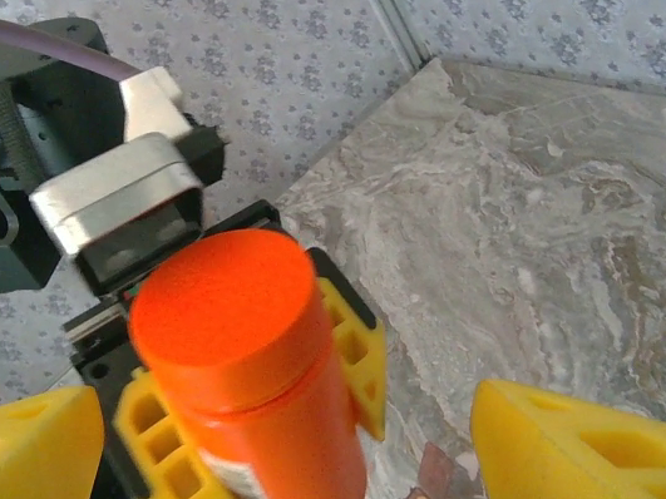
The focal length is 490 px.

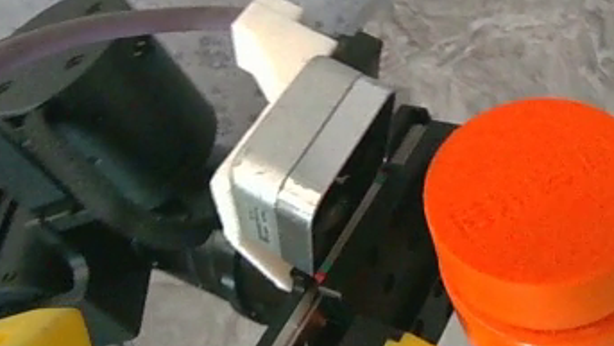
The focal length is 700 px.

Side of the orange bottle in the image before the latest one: left.
